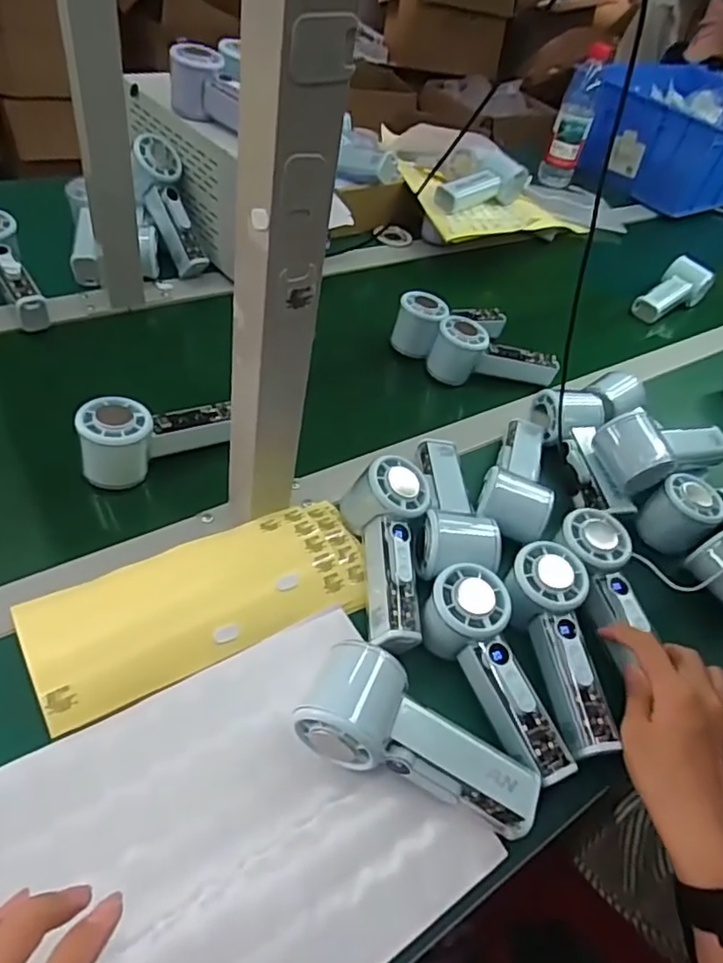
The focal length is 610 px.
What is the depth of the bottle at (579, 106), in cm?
108.8
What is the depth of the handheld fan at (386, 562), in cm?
48.8
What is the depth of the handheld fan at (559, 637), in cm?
45.8
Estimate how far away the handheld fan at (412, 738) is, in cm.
38.9
